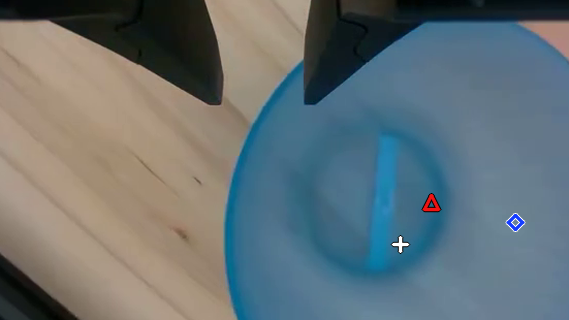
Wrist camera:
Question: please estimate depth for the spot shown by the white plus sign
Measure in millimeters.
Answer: Depth: 202 mm.

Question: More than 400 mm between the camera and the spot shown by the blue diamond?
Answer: Nope

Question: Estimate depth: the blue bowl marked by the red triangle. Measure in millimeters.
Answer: Looks like 204 mm.

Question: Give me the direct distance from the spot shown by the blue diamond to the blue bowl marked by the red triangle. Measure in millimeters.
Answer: I get 58 mm.

